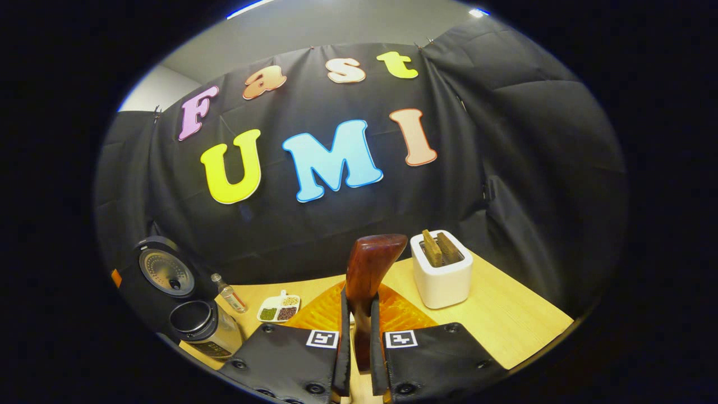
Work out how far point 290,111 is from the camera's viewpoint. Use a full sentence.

In this image, the depth of point 290,111 is roughly 25.9 inches.

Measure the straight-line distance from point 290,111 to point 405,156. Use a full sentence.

The straight-line distance between point 290,111 and point 405,156 is 22.7 inches.

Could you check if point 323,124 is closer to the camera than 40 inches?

yes

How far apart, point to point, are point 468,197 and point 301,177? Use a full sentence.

distance from point 468,197 to point 301,177 is roughly 31.4 inches

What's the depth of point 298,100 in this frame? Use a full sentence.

In camera coordinates, point 298,100 has a depth of 25.9 inches.

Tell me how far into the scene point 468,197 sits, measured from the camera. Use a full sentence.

The depth at point 468,197 is 31.1 inches.

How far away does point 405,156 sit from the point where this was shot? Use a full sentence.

The estimated depth of point 405,156 from the camera is 30.2 inches.

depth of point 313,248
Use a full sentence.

Point 313,248 lies at roughly 29.4 inches from the camera.

